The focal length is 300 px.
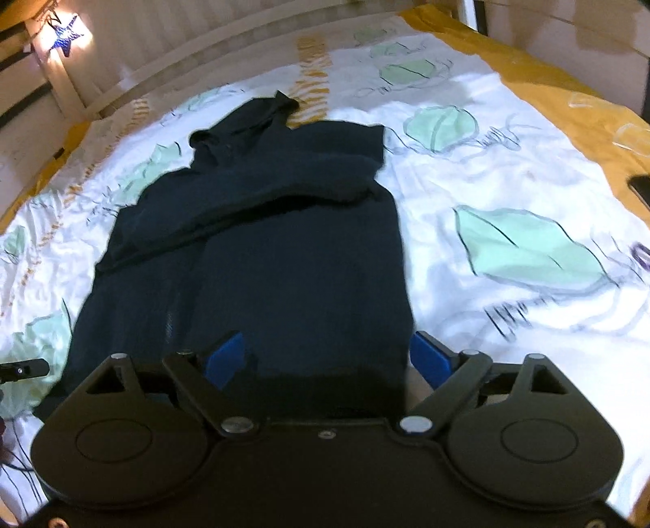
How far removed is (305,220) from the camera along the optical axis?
29.7 centimetres

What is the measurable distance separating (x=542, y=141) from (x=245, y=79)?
88.7cm

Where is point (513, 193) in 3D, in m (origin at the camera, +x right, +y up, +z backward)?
(0.177, 0.071, -0.244)

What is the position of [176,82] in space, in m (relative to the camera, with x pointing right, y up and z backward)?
(-0.702, 0.857, -1.072)

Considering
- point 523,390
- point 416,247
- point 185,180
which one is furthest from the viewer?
point 185,180

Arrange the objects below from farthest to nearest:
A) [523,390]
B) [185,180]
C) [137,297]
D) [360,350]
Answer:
[185,180], [137,297], [360,350], [523,390]

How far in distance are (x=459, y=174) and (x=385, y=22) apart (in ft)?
3.242

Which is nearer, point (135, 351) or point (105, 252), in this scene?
point (135, 351)

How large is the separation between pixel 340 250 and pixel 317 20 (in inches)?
48.03

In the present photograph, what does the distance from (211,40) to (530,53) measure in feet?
3.936

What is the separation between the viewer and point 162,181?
468mm

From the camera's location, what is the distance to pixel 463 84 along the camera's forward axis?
41.1 cm

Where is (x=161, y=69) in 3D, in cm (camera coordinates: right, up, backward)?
(-77.3, 92.4, -101.7)

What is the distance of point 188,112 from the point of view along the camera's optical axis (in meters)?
0.786

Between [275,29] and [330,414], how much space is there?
4.489 feet

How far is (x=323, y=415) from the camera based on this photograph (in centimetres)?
17.5

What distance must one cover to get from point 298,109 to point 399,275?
441mm

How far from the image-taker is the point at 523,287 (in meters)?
0.170

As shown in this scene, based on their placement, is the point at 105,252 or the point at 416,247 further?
the point at 105,252

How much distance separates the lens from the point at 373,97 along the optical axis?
1.575 feet

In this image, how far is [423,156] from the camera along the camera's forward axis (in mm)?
324

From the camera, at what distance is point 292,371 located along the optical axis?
0.202 m
